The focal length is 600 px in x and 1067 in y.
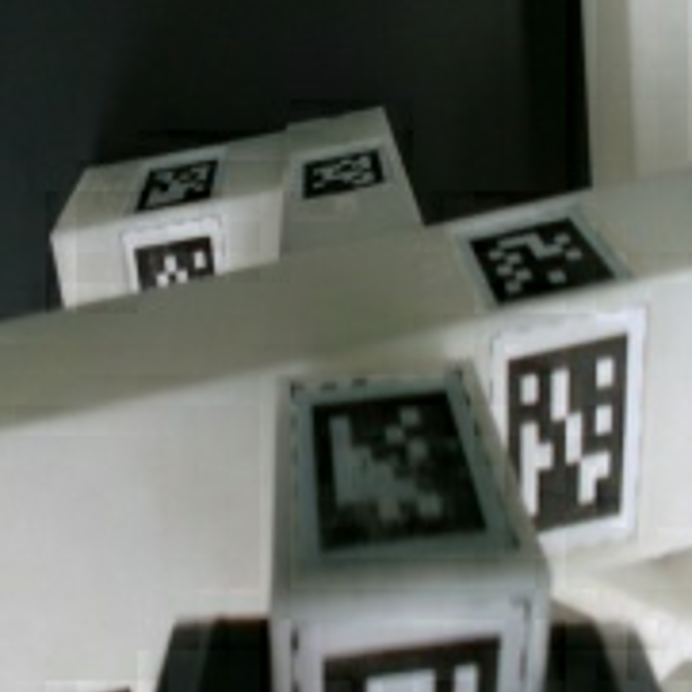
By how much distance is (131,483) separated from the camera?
0.104 m

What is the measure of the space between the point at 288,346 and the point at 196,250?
66 millimetres

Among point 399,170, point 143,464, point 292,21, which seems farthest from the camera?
point 292,21

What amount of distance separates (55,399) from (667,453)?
10.9 centimetres

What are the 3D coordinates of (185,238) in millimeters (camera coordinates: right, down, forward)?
(-43, -16, 161)

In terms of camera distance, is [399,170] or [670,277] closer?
[670,277]

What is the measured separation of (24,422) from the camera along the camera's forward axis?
0.331 ft

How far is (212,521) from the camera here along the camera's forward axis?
0.350 ft

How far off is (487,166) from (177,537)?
0.124m

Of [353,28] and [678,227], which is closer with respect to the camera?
[678,227]

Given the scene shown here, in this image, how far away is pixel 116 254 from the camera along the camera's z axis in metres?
0.160

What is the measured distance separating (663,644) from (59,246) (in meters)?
0.155

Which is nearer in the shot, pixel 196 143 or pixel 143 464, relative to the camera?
pixel 143 464

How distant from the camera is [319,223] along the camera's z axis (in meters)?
0.142

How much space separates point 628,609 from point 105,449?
10.5cm

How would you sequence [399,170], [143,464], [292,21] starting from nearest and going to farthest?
[143,464] → [399,170] → [292,21]

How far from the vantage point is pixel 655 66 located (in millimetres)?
161

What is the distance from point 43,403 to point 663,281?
0.107m

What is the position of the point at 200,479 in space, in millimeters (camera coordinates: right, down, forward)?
(-25, 13, 105)

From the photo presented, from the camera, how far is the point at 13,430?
100 millimetres

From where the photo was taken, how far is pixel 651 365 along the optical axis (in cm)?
10.8

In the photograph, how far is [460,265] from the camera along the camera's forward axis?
11.5 cm

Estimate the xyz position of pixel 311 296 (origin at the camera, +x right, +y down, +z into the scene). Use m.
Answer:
(-0.007, -0.005, 0.114)
